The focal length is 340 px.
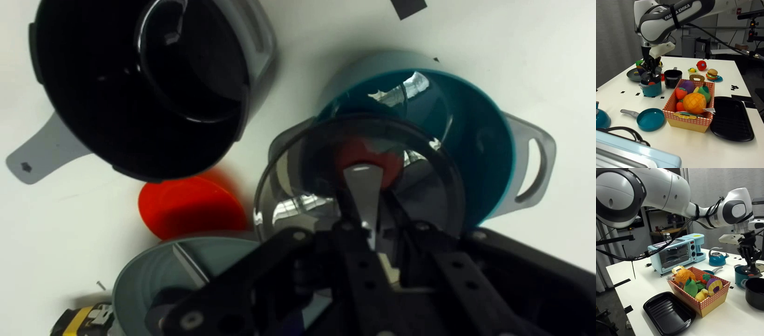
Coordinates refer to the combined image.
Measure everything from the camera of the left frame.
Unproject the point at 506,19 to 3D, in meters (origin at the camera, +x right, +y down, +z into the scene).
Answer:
(0.129, -0.093, 0.212)

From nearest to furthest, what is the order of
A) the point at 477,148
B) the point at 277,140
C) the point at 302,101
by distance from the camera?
1. the point at 277,140
2. the point at 477,148
3. the point at 302,101

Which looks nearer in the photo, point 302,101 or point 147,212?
point 302,101

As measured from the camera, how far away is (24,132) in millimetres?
294

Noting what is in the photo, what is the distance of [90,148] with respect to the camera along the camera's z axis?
0.642 feet

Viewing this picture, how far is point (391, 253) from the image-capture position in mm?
142

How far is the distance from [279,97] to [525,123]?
0.15 m

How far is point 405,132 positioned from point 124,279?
280 millimetres

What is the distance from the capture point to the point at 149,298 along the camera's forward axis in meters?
0.35

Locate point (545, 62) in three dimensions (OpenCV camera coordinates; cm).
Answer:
(15.9, -6.8, 22.1)

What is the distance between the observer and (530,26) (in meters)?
0.21

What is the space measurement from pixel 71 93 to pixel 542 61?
0.29 m

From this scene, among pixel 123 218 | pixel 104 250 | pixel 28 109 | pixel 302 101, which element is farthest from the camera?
pixel 104 250

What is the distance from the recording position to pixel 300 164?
173mm

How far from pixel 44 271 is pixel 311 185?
368mm

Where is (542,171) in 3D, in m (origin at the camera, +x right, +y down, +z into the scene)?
(0.134, 0.001, 0.189)

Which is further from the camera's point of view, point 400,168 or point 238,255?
point 238,255

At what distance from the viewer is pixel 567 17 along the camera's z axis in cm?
20.8

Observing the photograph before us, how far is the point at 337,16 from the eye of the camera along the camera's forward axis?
0.730 feet

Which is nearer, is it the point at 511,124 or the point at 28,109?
the point at 511,124

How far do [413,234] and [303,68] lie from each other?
15.6 centimetres

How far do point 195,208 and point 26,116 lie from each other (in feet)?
0.52

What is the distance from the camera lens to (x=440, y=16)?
0.22 meters
